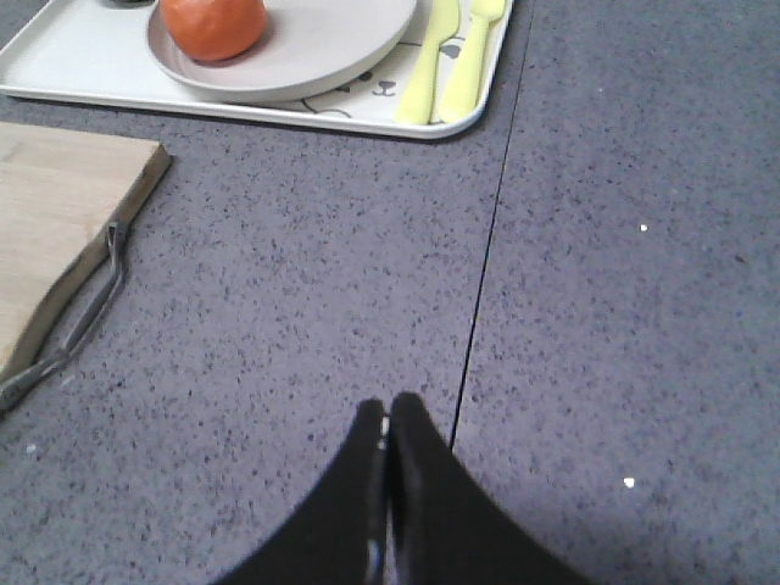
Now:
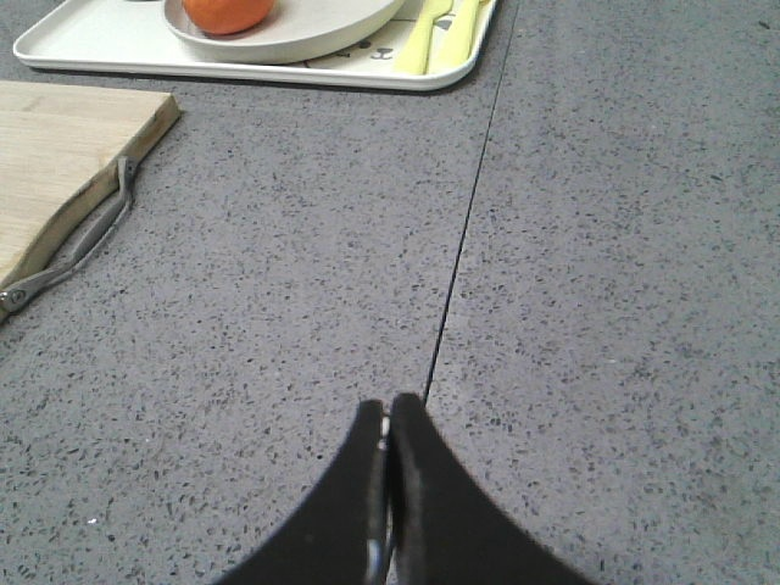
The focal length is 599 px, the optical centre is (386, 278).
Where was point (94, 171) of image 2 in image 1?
[82, 243]
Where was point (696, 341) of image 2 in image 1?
[717, 467]
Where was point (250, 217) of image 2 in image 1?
[250, 295]
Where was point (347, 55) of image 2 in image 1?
[347, 89]
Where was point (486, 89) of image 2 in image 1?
[497, 137]
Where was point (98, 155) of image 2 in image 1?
[85, 222]
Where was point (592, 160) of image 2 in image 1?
[610, 232]
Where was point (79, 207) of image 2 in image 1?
[69, 284]
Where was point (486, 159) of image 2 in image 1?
[497, 227]
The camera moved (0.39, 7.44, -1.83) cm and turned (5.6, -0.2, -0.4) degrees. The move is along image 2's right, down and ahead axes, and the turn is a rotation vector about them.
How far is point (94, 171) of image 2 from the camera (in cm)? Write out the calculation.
Same point in image 1: (82, 243)
Lens distortion: small
Without the rotation = (82, 243) rotated by (-5.6, 0.2, 0.4) degrees = (85, 299)
Shift in y = 299 - 171 = 128 px
Pixels from centre = 299 - 278 = 21 px
Depth = (focal length × move down - pixels from centre × move ahead) / shift = (599 × 7.44 - 21 × (-1.83)) / 128 = (4456.56 - (-38.43)) / 128 = 4494.99 / 128 = 35.1 cm
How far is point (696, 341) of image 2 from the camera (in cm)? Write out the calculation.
Same point in image 1: (717, 467)
Lens distortion: small
Without the rotation = (717, 467) rotated by (-5.6, 0.2, 0.4) degrees = (731, 537)
Shift in y = 537 - 341 = 196 px
Pixels from centre = 537 - 278 = 259 px
Depth = (focal length × move down - pixels from centre × move ahead) / shift = (599 × 7.44 - 259 × (-1.83)) / 196 = (4456.56 - (-473.97)) / 196 = 4930.53 / 196 = 25.2 cm
